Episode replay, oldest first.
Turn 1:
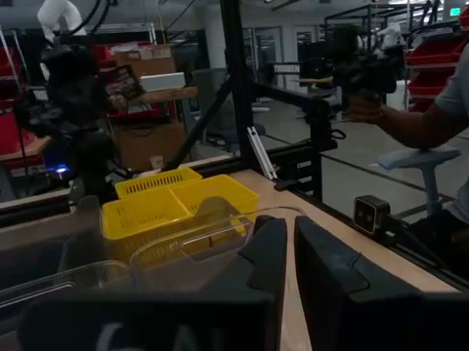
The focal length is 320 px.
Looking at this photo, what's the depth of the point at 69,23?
Approx. 2.304m
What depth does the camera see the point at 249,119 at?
Approx. 0.804m
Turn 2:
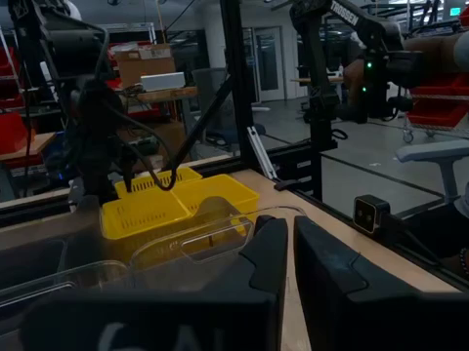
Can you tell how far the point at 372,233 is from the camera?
Approx. 0.459m
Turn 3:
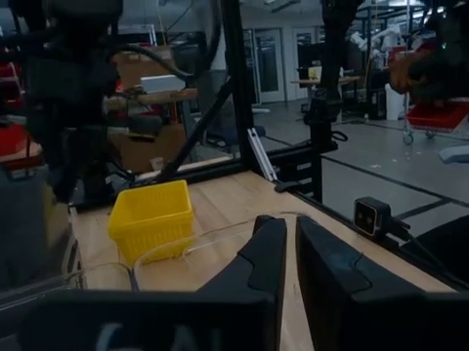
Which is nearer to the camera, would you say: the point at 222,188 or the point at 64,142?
The point at 64,142
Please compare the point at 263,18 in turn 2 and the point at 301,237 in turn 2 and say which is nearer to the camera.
The point at 301,237 in turn 2
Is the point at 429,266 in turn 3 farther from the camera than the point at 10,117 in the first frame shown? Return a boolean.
False
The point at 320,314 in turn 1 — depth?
Approx. 0.074m
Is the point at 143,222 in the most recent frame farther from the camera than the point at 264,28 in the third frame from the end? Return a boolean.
False
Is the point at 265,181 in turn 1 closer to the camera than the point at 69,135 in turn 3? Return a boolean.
False
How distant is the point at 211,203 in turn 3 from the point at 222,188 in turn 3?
Approx. 0.084m
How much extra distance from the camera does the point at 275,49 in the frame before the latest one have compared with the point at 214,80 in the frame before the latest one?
Approx. 1.399m
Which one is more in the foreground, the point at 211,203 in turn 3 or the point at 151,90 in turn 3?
The point at 211,203 in turn 3
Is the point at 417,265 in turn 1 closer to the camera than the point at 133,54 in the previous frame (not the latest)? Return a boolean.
True
